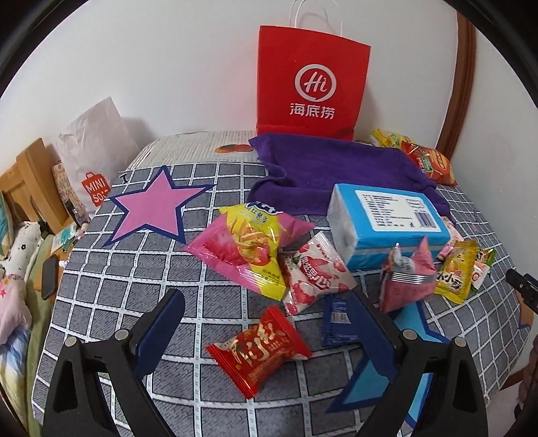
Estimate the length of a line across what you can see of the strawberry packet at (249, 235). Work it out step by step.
Physical span ≈ 7.7 cm
Edge pixels: (230, 279), (264, 204)
Span in pixels = √((264 - 230)² + (279 - 204)²) = 82 px
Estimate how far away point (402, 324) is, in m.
0.167
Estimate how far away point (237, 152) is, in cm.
40.3
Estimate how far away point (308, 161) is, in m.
0.373
